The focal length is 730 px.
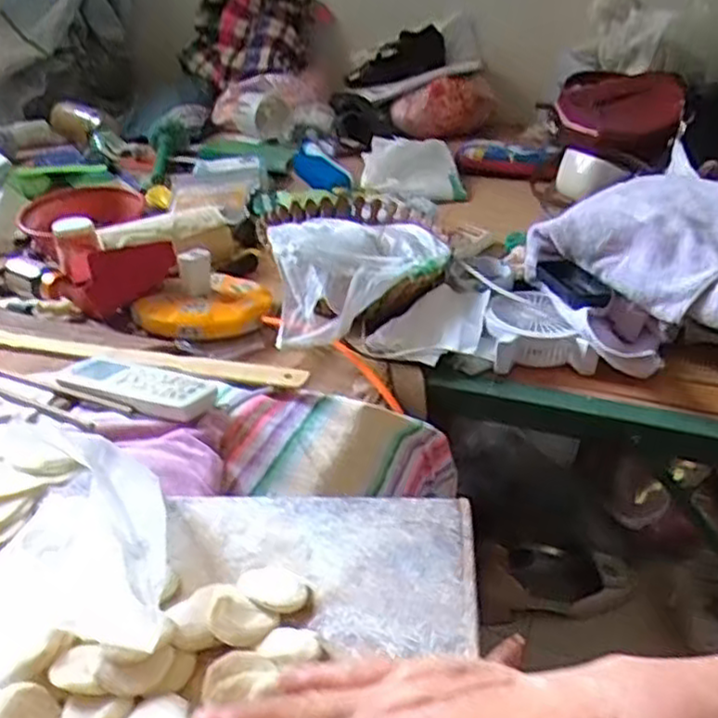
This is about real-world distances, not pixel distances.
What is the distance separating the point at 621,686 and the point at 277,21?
1.84 metres

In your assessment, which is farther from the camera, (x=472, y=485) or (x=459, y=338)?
(x=472, y=485)

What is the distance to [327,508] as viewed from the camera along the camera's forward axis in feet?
1.51

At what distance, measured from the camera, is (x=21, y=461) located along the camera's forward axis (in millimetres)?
522

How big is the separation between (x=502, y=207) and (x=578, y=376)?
0.58 meters

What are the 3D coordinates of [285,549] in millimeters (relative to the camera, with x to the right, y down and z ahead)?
(-43, 112, 428)

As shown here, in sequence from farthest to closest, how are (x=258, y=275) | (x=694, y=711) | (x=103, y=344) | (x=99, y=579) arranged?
(x=258, y=275) → (x=103, y=344) → (x=99, y=579) → (x=694, y=711)

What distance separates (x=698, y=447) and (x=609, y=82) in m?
0.86

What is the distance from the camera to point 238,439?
62.0 centimetres

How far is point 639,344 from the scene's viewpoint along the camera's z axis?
872 mm

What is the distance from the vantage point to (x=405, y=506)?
0.46 metres

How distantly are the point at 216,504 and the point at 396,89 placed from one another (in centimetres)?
146.1

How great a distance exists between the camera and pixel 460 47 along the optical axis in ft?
5.67

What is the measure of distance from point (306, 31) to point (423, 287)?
1151mm

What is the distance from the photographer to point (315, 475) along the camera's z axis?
0.61 m

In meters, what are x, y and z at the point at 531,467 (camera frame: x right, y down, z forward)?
(0.266, 0.168, 1.126)

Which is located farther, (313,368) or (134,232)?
(134,232)

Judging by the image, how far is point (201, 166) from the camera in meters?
1.33

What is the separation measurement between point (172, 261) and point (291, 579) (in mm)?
617

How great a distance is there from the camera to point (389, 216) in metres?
1.09

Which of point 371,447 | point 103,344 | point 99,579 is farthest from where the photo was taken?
point 103,344

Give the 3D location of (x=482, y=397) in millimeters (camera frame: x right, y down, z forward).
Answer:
(138, 43, 810)

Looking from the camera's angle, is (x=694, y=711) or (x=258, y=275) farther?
(x=258, y=275)
